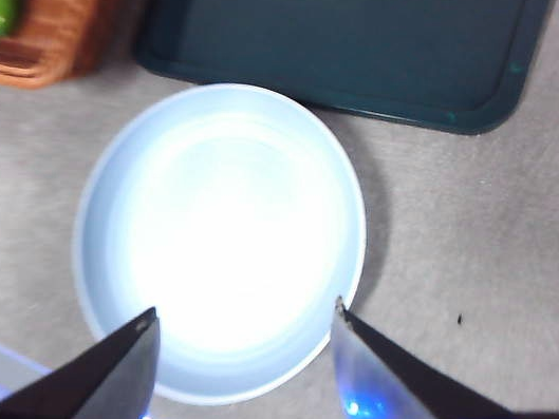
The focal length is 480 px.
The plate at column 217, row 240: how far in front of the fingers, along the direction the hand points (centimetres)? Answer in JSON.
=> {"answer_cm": 19.4}
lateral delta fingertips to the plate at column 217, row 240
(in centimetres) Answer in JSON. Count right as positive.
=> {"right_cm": -2.0}
